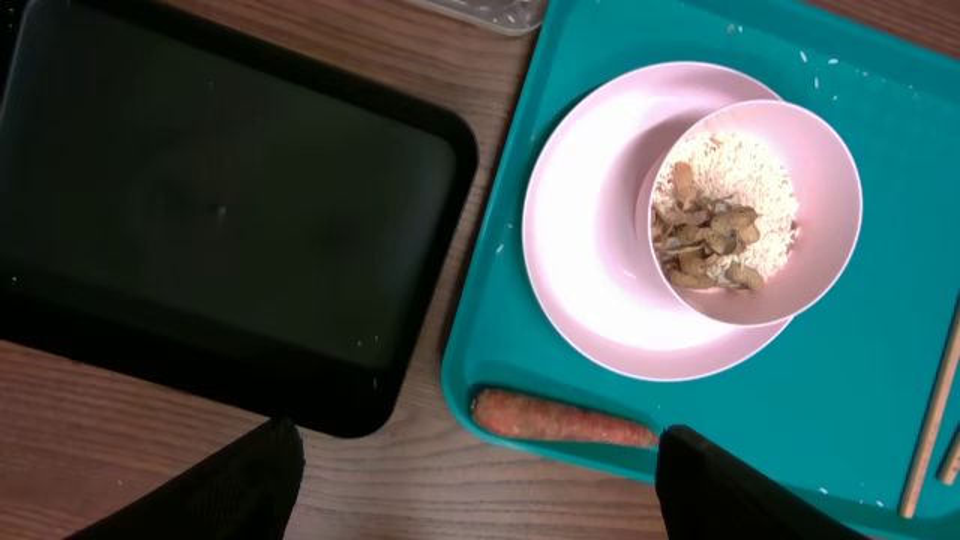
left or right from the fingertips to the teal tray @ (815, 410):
right
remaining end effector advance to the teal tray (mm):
185
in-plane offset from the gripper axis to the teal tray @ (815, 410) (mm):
right 228 and down 157
